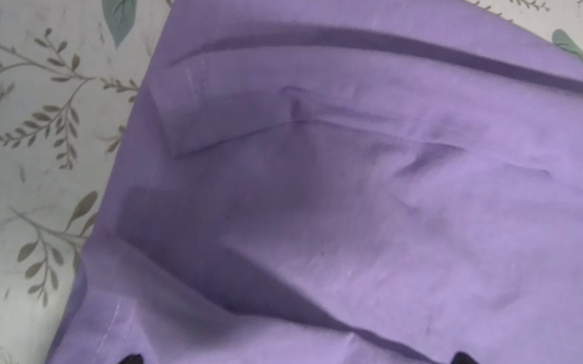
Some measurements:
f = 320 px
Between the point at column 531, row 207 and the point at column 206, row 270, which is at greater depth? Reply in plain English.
The more distant is the point at column 531, row 207.
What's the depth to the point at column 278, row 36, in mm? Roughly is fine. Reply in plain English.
Depth: 149 millimeters.
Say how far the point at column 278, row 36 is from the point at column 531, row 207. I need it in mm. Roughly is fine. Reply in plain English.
Just about 152 millimeters.
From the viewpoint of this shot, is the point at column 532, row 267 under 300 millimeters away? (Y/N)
Y.
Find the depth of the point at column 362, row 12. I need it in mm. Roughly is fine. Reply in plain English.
156 millimeters, roughly.
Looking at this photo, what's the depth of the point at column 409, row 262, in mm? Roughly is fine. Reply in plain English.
Roughly 155 millimeters from the viewpoint.
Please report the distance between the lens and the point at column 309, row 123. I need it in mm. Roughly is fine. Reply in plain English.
Maybe 150 millimeters.
